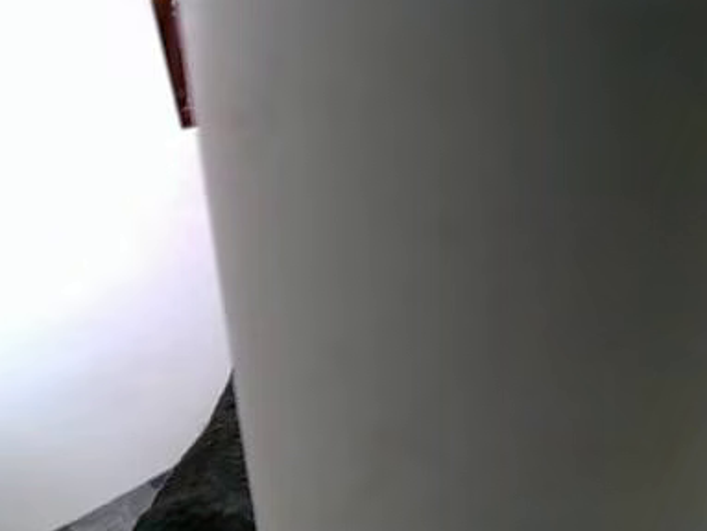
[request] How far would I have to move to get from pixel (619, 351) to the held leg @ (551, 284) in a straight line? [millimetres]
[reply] 7 millimeters
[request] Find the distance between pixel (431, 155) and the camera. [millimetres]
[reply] 47 millimeters
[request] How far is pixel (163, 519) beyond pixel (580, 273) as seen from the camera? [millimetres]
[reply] 23 millimeters
